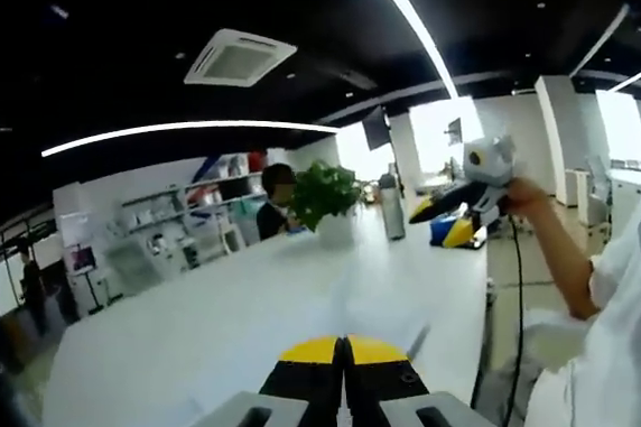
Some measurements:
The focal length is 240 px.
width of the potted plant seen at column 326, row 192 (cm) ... 22.6
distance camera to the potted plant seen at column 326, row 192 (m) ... 0.838
